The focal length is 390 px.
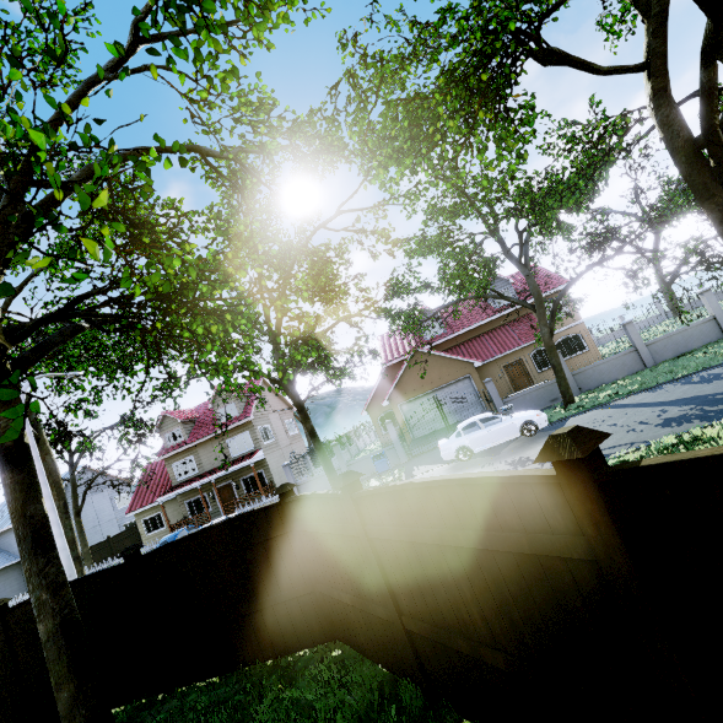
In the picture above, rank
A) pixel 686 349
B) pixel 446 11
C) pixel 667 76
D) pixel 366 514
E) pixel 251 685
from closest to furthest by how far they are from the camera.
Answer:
pixel 366 514 → pixel 251 685 → pixel 446 11 → pixel 667 76 → pixel 686 349

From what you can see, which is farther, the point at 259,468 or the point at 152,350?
the point at 259,468

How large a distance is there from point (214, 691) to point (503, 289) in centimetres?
3046

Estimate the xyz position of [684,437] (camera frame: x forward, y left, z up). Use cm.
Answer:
(871, -706, -167)

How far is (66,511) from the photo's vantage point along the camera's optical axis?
23208 mm

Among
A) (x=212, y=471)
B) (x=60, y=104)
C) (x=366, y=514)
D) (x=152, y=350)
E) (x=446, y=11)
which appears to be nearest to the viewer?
(x=60, y=104)

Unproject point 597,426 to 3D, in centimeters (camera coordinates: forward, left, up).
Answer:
(1325, -786, -218)

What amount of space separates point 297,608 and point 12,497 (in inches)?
197

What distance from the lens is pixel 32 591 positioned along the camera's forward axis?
605 centimetres

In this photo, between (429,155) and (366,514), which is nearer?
(366,514)

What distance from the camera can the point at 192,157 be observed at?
1308 centimetres

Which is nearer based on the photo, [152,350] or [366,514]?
[366,514]

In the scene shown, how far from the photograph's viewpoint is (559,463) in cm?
224

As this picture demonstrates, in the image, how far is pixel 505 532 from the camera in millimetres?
2808

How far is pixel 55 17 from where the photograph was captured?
3.50 meters

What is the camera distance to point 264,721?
16.8 ft

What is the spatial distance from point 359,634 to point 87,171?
11033mm

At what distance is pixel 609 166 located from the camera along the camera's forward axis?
11.2 m

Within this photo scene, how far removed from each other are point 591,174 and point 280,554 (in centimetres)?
1146

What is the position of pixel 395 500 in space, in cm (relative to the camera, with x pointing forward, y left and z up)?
(384, -33, -136)

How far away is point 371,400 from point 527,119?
26.9 metres

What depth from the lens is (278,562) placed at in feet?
21.5

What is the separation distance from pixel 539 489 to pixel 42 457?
29.6 meters
